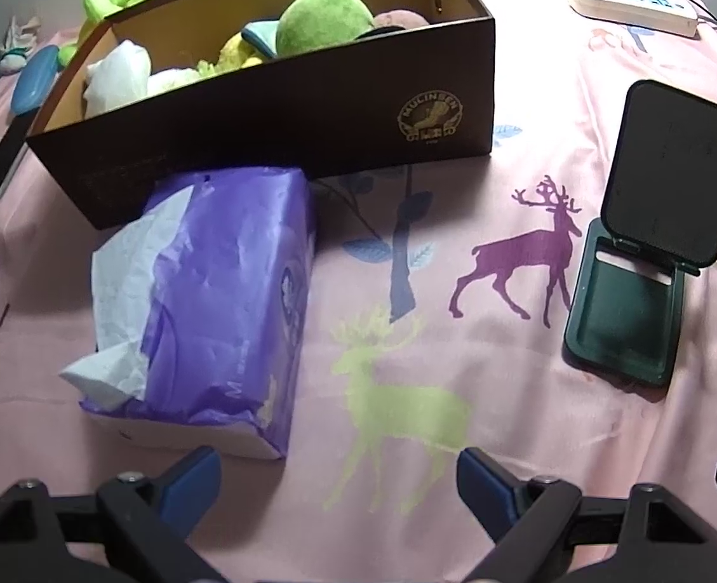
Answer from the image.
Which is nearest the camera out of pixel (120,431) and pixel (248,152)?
pixel (120,431)

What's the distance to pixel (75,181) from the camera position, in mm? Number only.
298

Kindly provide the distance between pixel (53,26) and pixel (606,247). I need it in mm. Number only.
960

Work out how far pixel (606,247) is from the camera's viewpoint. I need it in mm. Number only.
271

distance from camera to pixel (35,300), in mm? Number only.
322

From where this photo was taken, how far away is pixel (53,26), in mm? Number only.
658

